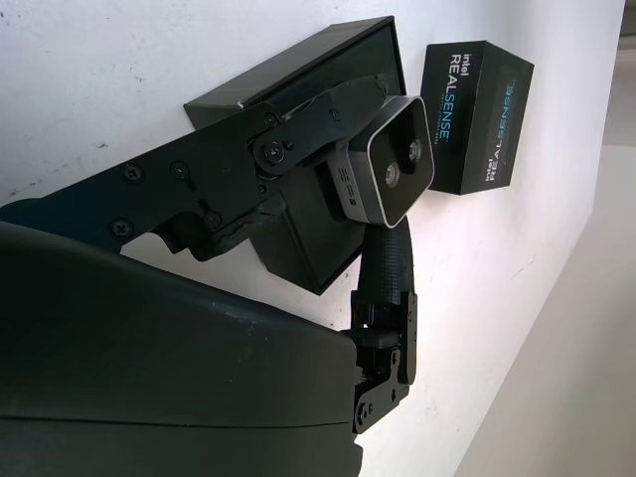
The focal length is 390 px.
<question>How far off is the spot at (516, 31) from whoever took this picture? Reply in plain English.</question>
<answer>As far as I can tell, the spot at (516, 31) is 13.0 inches from the camera.</answer>
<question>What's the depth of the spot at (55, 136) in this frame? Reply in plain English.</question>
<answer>From the viewpoint of this photo, the spot at (55, 136) is 4.6 inches away.</answer>
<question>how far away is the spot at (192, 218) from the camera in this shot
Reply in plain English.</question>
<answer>The depth of the spot at (192, 218) is 3.2 inches.</answer>
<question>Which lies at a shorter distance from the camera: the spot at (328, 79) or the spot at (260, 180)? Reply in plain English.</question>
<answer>When the spot at (328, 79) and the spot at (260, 180) are compared by distance to the camera, the closer is the spot at (260, 180).</answer>
